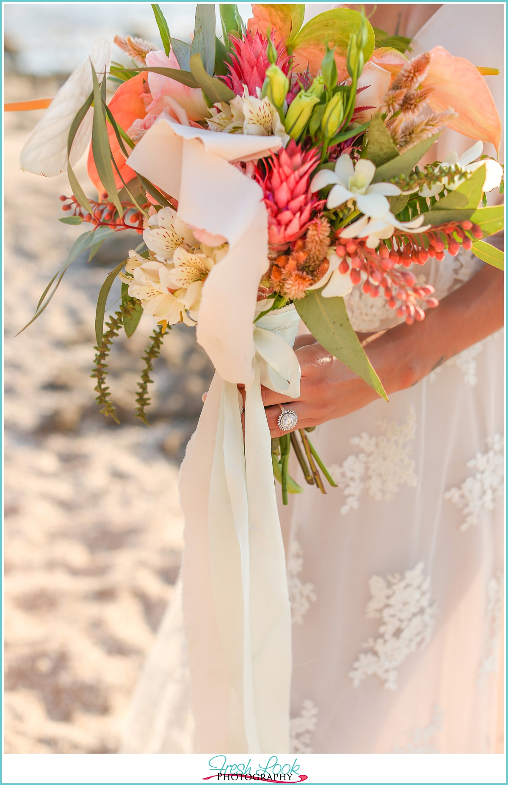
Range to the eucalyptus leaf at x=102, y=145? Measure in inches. 18.0 inches
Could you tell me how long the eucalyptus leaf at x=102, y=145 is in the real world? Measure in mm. 109 millimetres
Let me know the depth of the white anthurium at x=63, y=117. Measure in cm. 46.2 centimetres
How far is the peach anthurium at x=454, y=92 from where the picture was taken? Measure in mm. 471 millimetres
